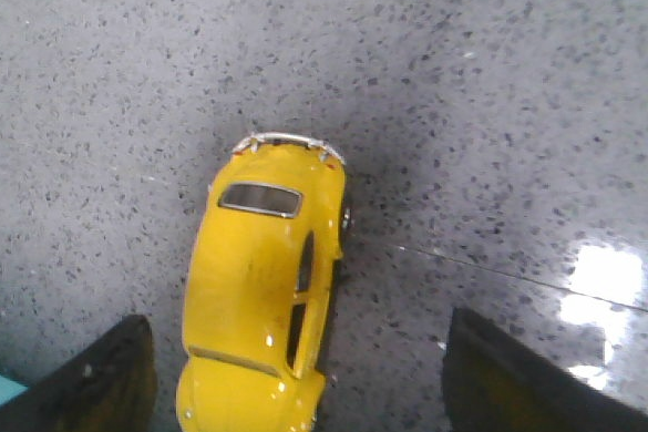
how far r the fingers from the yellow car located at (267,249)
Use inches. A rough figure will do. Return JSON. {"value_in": 2}
